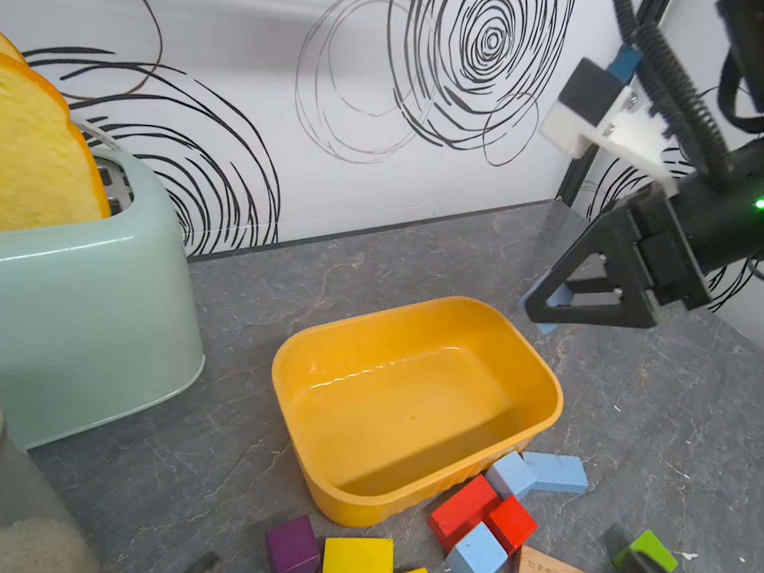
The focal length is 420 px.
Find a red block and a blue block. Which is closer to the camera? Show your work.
Red block: at (465, 510), depth ≈ 34.2 cm
Blue block: at (477, 555), depth ≈ 30.4 cm
Compare the depths: 30.4 < 34.2
Answer: blue block
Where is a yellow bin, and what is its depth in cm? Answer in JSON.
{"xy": [415, 390], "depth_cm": 43.1}
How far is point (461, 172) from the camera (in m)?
0.72
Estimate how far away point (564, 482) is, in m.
0.38
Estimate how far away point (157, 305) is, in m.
0.30
